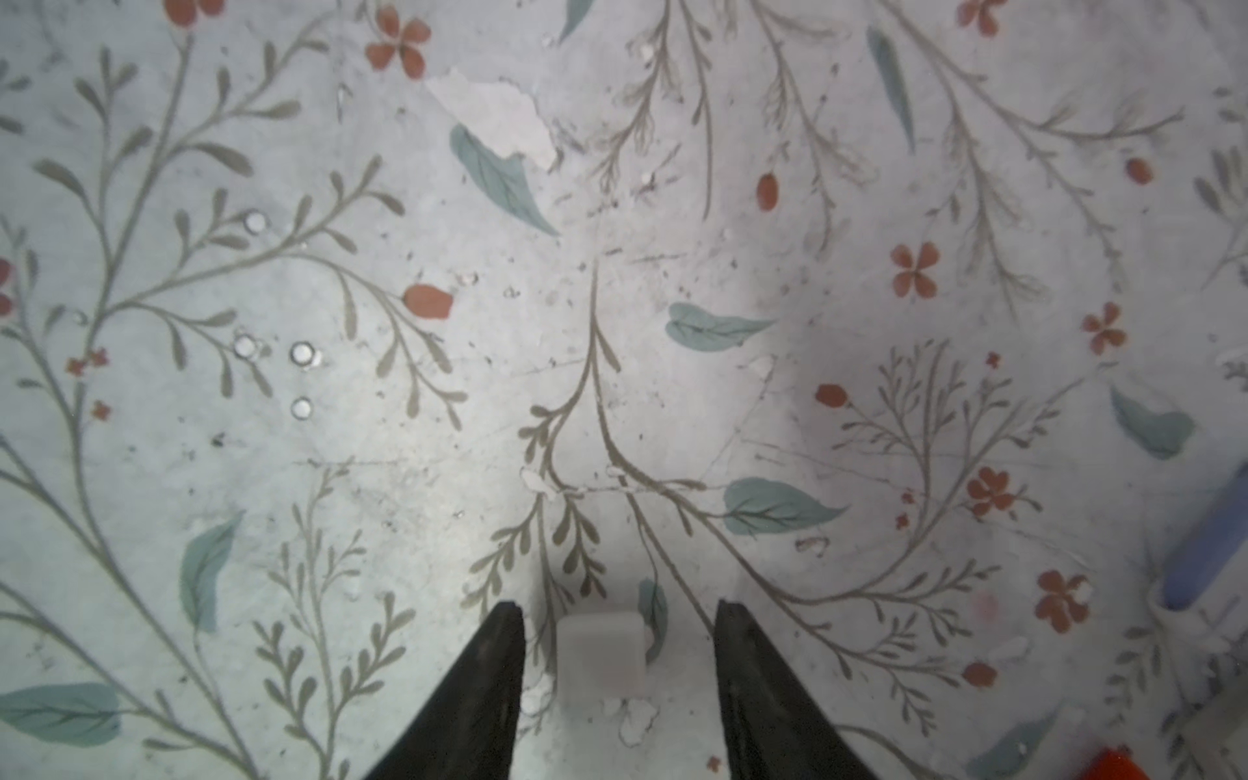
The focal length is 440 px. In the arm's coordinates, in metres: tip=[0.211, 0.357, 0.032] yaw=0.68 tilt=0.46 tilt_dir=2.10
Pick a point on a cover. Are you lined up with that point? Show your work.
Cover: pixel (603, 652)
Where the gripper would land: (617, 599)
Gap right in the picture ≈ -0.004 m
Gap up in the picture ≈ -0.012 m
Picture right, in the arm's axes = (cos(yaw), sin(yaw)) = (cos(0.68), sin(0.68)) = (0.778, 0.629)
Picture up, in the arm's axes = (-sin(yaw), cos(yaw)) = (-0.629, 0.778)
Move = gap right × picture right + gap up × picture up = -0.004 × (0.778, 0.629) + (-0.012) × (-0.629, 0.778) = (0.004, -0.012) m
New position = tip + move = (0.211, 0.357) + (0.004, -0.012) = (0.215, 0.345) m
Length of the move = √(0.004² + (-0.012)²) = 0.013 m
Lined up (within 0.02 m)? 0.013 < 0.02, so yes
